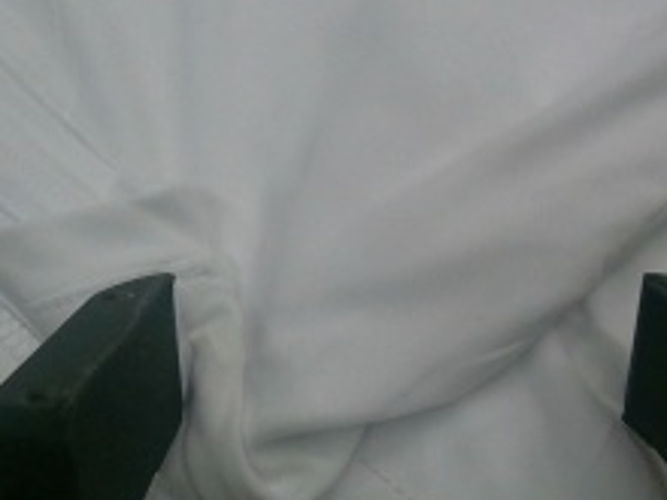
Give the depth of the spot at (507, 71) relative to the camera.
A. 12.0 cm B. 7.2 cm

A

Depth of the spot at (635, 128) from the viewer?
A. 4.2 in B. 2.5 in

A

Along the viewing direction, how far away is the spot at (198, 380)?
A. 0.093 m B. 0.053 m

A

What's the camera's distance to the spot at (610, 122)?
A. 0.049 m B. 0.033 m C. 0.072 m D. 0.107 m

D

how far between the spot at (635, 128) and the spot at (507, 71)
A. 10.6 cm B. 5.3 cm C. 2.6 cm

C

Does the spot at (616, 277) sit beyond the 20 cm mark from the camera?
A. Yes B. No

B

